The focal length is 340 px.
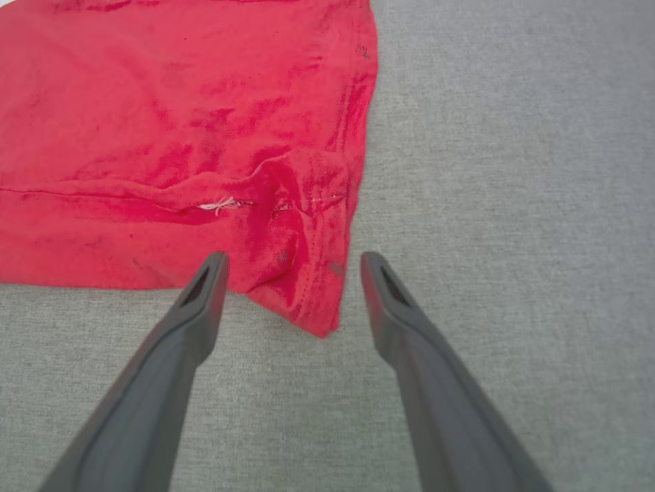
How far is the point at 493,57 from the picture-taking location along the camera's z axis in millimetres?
222

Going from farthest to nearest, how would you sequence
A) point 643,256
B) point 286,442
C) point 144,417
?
point 643,256, point 286,442, point 144,417

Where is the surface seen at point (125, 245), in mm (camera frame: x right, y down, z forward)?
(-102, 0, 158)

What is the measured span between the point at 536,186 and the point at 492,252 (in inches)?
1.87

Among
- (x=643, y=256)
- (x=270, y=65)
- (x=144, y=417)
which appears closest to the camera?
(x=144, y=417)

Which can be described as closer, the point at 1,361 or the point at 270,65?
the point at 1,361

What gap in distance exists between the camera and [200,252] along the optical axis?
153 millimetres

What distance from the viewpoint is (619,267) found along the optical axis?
17.5cm

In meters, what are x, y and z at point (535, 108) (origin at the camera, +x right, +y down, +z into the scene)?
(0.122, -0.081, 0.207)

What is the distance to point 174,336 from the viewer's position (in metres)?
0.072

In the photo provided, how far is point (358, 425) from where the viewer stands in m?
0.149

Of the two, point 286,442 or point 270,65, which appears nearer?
point 286,442

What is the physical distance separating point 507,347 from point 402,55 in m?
0.183

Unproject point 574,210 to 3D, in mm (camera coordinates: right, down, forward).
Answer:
(128, -18, 184)

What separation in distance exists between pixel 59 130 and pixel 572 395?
0.318m

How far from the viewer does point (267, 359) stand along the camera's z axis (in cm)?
15.4

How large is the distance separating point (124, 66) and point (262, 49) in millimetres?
99

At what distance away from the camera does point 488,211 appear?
0.596ft

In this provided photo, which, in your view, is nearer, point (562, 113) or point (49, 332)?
point (49, 332)

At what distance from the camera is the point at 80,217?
16.5cm

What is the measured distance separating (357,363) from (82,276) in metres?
0.147

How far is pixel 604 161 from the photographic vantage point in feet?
0.643

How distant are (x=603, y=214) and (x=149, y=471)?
22.4cm
